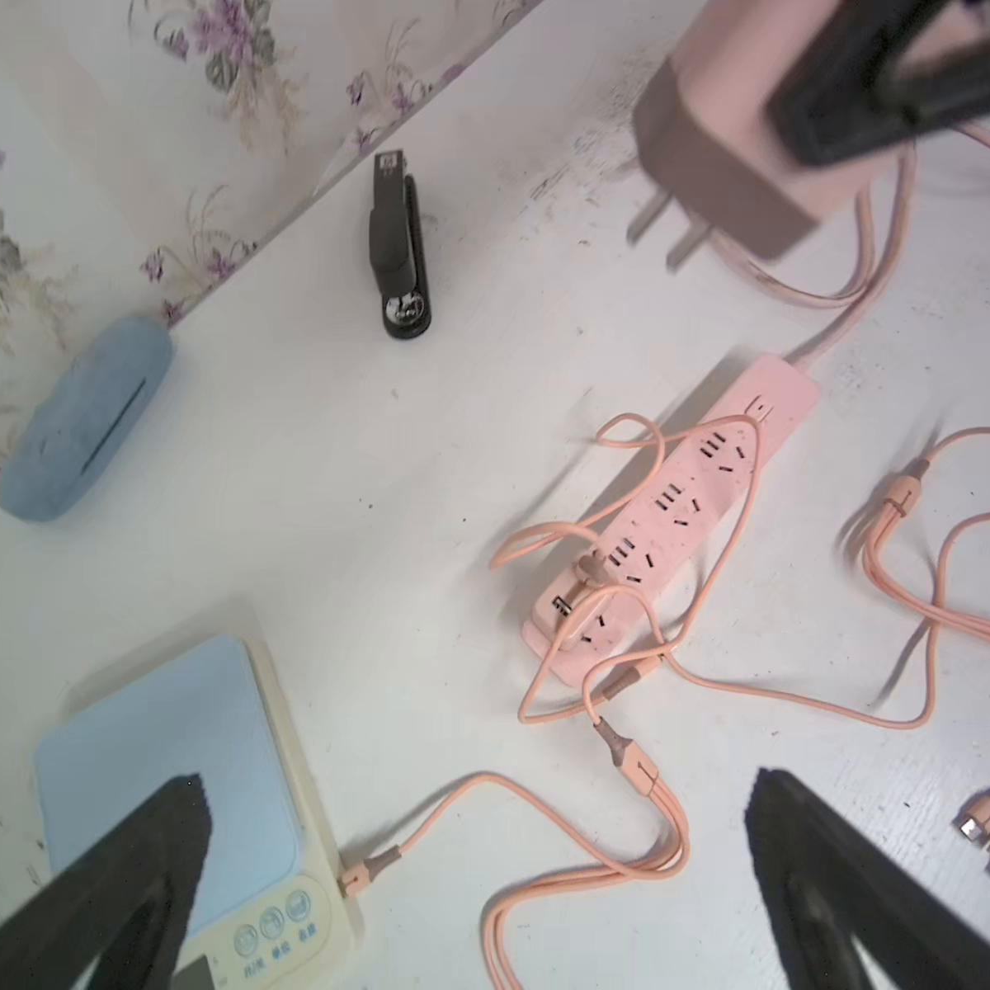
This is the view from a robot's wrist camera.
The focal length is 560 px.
The sideways correction needed to align the end effector with the black stapler is 0.05 m to the left.
The horizontal offset in the image from the tool tip to the pink power strip is 0.12 m to the right.
The gap between the jaw tips and the blue case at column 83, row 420 is about 0.41 m.
